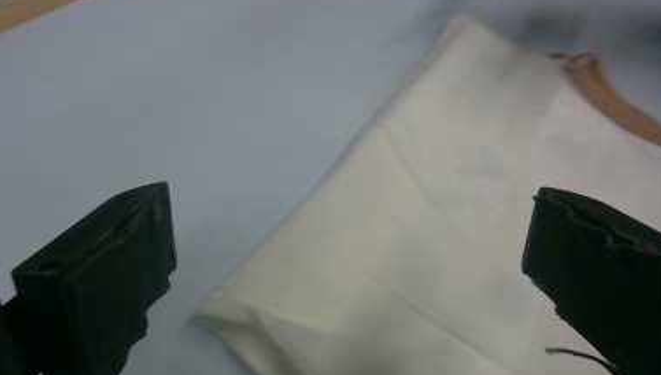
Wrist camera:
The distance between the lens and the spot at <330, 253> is 172 mm.
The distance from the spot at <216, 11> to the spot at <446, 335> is 272 mm.
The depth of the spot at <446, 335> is 154 mm.
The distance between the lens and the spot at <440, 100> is 242 mm.
